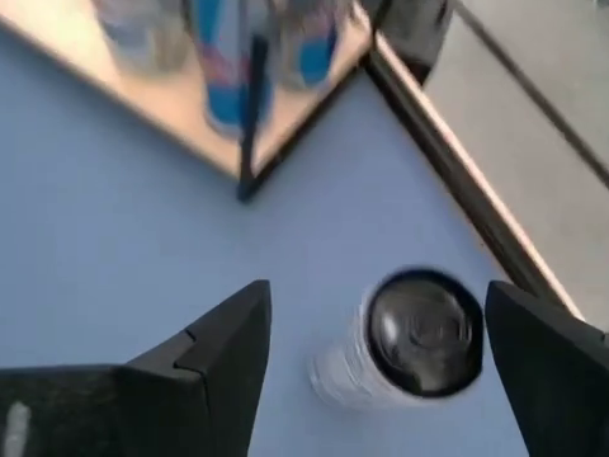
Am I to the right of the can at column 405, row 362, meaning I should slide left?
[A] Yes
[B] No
B
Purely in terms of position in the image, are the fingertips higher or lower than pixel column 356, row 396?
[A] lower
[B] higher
B
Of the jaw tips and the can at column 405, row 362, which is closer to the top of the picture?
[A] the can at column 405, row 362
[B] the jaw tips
B
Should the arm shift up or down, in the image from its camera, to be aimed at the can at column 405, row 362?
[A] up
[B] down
B
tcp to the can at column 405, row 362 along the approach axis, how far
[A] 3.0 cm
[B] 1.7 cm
A
